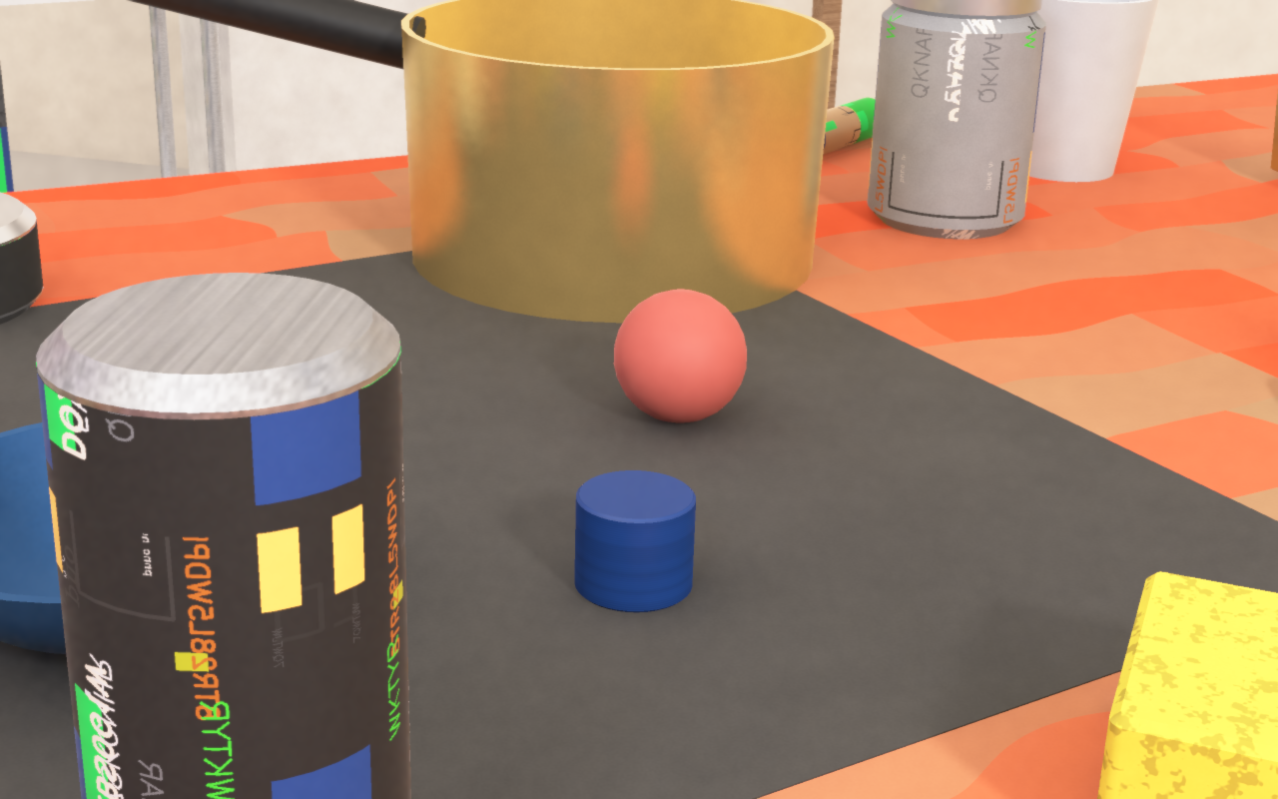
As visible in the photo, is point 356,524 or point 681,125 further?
point 681,125

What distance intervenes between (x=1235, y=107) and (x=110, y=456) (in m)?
0.918

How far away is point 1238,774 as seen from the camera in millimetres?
350

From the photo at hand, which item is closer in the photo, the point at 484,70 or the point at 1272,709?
the point at 1272,709

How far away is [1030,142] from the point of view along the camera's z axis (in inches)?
30.78

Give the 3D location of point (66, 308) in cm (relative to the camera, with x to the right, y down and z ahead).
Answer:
(-21.2, -3.4, 66.8)

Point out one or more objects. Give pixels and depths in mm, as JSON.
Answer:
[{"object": "pot", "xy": [592, 144], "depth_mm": 643}]

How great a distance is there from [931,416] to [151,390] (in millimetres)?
383

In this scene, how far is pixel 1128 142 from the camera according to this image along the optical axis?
959 millimetres

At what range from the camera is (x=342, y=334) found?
0.865ft

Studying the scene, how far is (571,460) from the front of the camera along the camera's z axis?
1.812ft

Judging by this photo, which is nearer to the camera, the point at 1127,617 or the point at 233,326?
the point at 233,326

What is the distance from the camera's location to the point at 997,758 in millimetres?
407

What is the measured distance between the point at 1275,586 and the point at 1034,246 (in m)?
0.312

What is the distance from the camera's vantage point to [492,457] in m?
0.553

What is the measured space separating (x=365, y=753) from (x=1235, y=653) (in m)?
0.197

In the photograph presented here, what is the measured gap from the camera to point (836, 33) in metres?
2.768

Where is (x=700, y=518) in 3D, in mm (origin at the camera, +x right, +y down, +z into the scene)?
(18, 34, 517)
